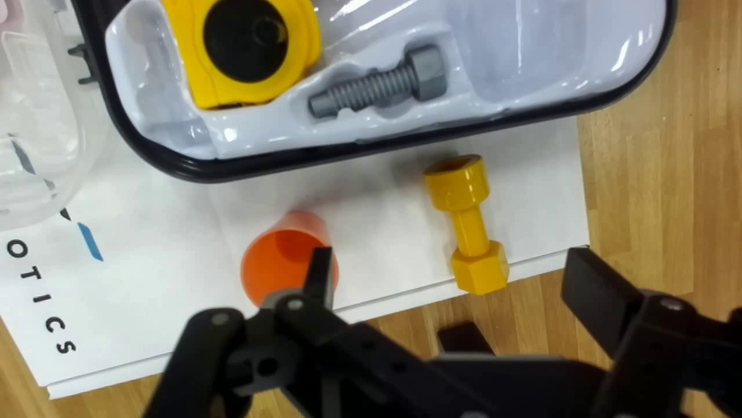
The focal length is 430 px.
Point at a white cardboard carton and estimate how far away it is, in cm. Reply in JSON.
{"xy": [191, 249], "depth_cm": 23.0}
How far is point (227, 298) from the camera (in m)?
0.238
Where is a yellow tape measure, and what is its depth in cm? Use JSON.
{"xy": [249, 52], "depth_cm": 15.6}
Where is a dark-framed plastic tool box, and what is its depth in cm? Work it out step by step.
Location: (359, 150)
Edges: (101, 92), (629, 92)
Size in the image = 629 - 101 = 528 px
True size ~ 20.9 cm
Depth = focal length * true size / size in the image = 430 * 20.9 / 528 = 17.0 cm
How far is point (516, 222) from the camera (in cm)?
23.4
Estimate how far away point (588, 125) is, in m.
0.341
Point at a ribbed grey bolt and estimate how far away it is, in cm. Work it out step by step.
Location: (377, 86)
Edges: (310, 110), (445, 66)
Size in the image = sqrt((445 - 310)**2 + (110 - 66)**2) = 142 px
True size ~ 5.4 cm
Depth = focal length * true size / size in the image = 430 * 5.4 / 142 = 16.4 cm
